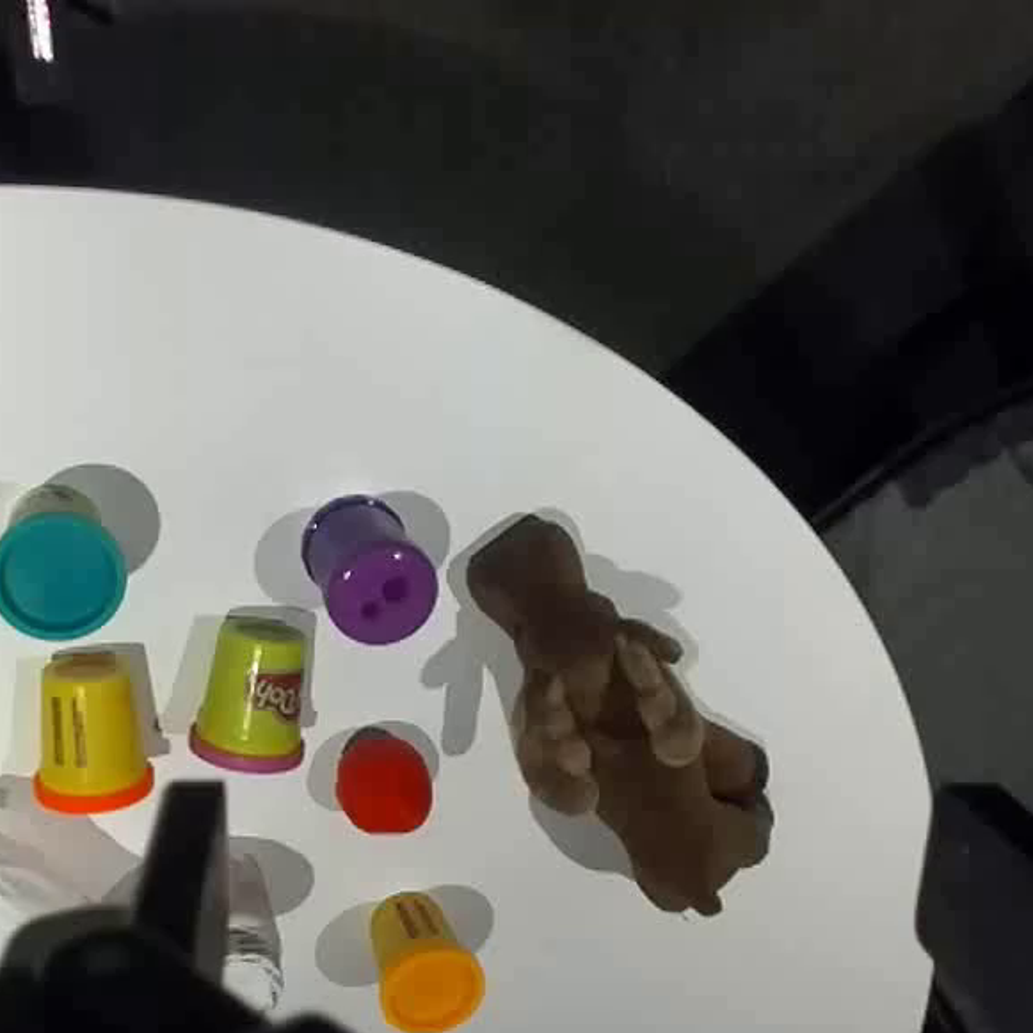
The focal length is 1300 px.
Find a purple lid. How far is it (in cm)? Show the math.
Location: (379, 592)
Endpoints: (338, 629), (424, 556)
Size in the image = √((424 − 338)² + (629 − 556)²) = 113 px
Physical size ≈ 4.4 cm
Distance = focal length × physical size / size in the image = 1300 × 4.4 / 113 = 50.6 cm
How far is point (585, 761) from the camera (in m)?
0.52
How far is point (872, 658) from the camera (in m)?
0.63
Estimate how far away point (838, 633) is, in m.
0.62
